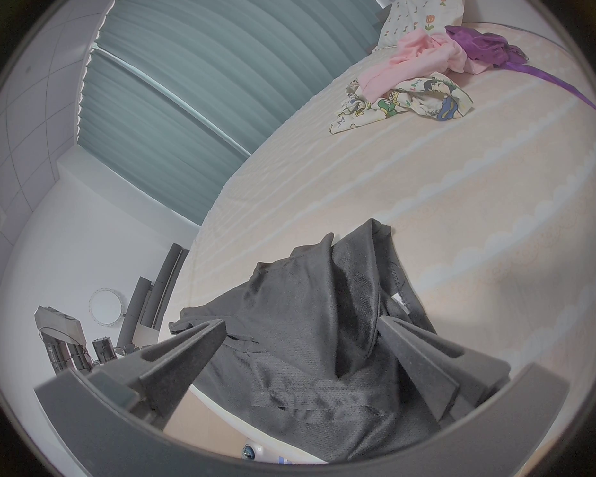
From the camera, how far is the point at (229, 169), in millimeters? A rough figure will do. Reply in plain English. 1716 mm from the camera.
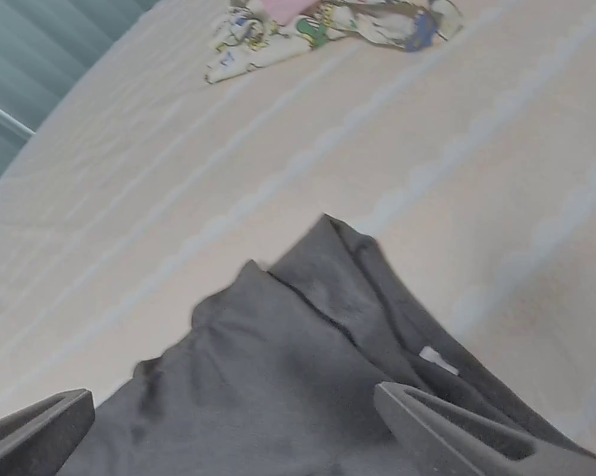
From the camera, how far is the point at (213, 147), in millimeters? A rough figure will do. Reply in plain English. 299 mm from the camera.
